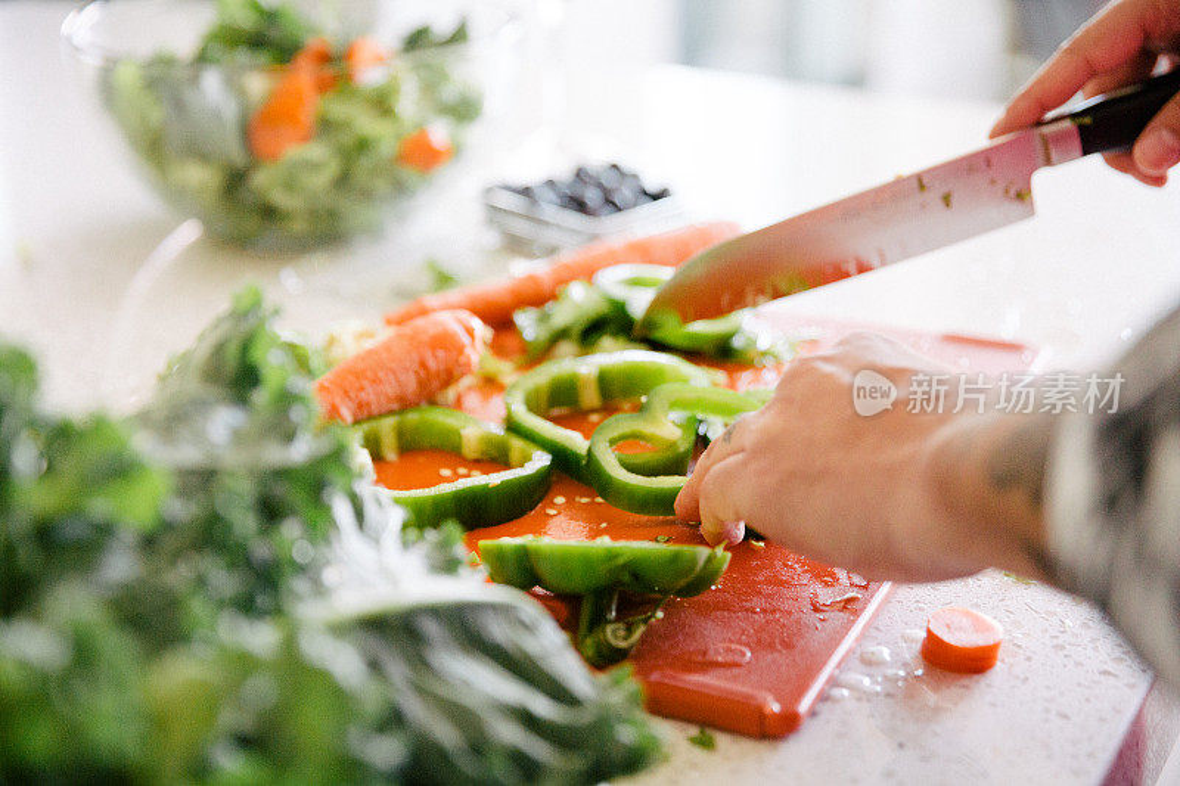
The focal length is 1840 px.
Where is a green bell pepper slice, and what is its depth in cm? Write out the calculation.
Location: (604, 565)
Opposite edges: (480, 556), (724, 568)
Size in pixels = √((724 − 480)² + (568 − 556)²) = 244 px
Real size ≈ 8.9 cm
Distance from the camera = focal length × real size / size in pixels = 1840 × 8.9 / 244 = 67.1 cm
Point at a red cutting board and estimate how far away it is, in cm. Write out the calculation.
Location: (761, 587)
Opposite edges: (642, 680), (1014, 344)
Size in pixels = √((1014 − 642)² + (680 − 344)²) = 501 px
Real size ≈ 18.4 cm
Distance from the camera = focal length × real size / size in pixels = 1840 × 18.4 / 501 = 67.6 cm
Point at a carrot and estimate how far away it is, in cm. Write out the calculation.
Location: (568, 272)
Opposite edges: (385, 322), (736, 227)
Size in pixels = √((736 − 385)² + (322 − 227)²) = 364 px
Real size ≈ 19.0 cm
Distance from the camera = focal length × real size / size in pixels = 1840 × 19.0 / 364 = 96.0 cm
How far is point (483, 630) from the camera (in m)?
0.545
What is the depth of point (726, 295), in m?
0.839
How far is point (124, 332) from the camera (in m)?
1.001
